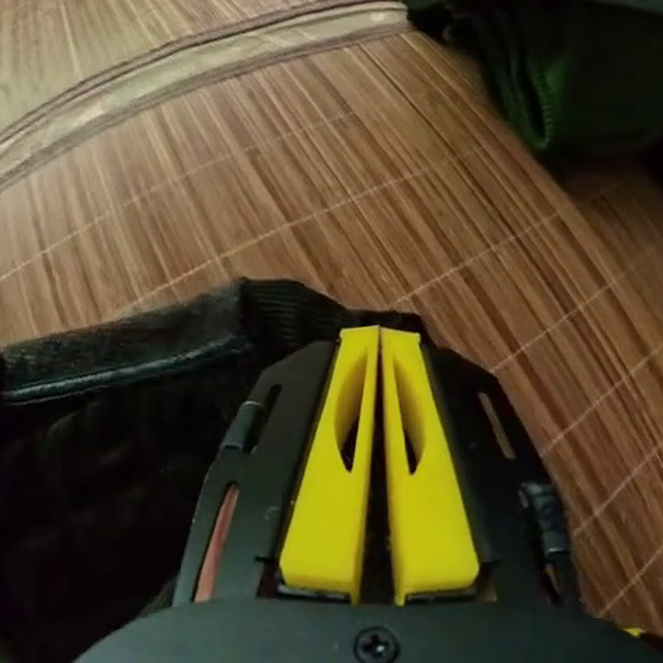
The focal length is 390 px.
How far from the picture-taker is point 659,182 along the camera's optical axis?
0.934 feet

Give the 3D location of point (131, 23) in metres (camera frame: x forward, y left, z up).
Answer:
(0.276, 0.194, 0.283)

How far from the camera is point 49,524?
0.161 m

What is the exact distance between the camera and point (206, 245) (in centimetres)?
22.1

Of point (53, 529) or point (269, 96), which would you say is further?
point (269, 96)

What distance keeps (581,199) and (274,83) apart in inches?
9.94

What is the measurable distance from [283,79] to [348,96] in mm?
51

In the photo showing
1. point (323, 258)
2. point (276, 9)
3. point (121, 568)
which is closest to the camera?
point (121, 568)

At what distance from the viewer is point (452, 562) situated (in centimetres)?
6.0

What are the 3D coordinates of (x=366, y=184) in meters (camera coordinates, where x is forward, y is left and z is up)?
(0.243, -0.021, 0.095)

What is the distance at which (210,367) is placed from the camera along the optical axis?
0.615ft

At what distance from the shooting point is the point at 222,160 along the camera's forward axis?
23.8cm

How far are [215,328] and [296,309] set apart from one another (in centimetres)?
4.1

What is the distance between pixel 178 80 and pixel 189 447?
0.857 feet

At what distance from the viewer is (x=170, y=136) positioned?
0.241 m

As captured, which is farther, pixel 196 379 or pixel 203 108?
pixel 203 108

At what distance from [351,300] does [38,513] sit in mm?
208

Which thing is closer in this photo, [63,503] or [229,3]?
[63,503]

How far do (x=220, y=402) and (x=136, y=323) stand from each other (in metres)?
0.063

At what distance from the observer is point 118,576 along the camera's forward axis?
0.159 meters

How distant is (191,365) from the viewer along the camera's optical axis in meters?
0.188

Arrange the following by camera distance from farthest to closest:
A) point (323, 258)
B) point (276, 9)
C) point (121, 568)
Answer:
1. point (276, 9)
2. point (323, 258)
3. point (121, 568)

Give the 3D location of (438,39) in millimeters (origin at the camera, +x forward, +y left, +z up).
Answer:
(295, -91, 269)
